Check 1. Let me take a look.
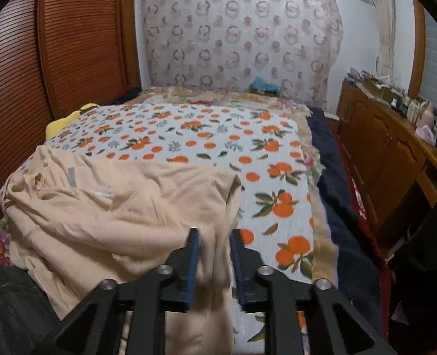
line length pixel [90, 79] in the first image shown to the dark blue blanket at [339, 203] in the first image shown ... 149 cm
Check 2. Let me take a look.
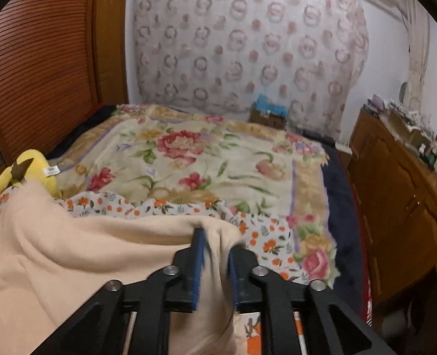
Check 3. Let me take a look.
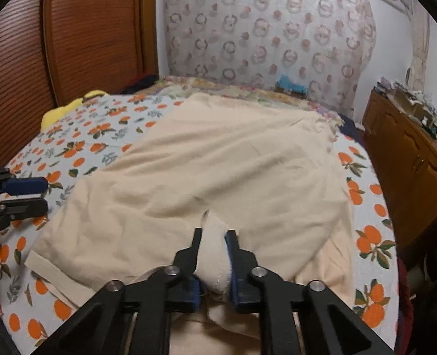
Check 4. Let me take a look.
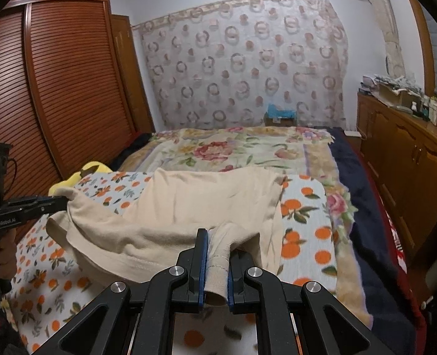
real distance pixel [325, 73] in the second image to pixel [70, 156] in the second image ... 191 cm
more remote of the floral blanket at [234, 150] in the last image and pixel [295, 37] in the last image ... pixel [295, 37] in the last image
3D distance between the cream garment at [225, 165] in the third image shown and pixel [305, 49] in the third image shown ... 195 cm
